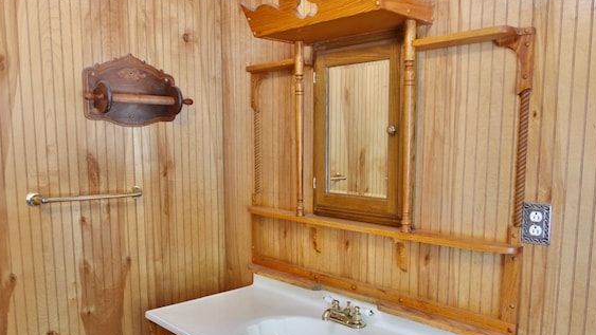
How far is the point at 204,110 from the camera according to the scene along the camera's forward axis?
7.22ft

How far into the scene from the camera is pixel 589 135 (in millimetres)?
1133

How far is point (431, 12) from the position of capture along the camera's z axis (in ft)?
4.62

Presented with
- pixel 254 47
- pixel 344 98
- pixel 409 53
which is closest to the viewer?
pixel 409 53

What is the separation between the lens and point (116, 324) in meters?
1.97

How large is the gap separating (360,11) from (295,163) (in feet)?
2.22

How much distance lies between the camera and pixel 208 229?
226cm

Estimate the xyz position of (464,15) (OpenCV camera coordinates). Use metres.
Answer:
(0.49, -0.45, 1.34)

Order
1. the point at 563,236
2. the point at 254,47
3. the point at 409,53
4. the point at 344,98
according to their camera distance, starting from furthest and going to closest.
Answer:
the point at 254,47
the point at 344,98
the point at 409,53
the point at 563,236

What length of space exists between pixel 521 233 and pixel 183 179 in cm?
147

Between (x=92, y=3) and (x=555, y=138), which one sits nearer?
(x=555, y=138)

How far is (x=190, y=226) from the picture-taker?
7.19 feet

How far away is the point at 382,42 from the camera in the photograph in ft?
4.98

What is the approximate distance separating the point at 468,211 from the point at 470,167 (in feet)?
0.44

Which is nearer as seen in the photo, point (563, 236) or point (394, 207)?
point (563, 236)

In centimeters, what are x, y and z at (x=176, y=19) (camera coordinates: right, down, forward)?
(-54, -66, 209)

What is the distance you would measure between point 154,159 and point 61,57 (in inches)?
21.0

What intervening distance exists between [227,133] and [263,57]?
1.40 ft

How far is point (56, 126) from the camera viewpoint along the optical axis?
5.83ft

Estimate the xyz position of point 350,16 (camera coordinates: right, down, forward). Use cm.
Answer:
(16, -45, 137)

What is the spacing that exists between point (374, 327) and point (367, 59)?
930 mm

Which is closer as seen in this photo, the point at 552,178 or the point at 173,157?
the point at 552,178

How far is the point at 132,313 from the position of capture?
201 centimetres
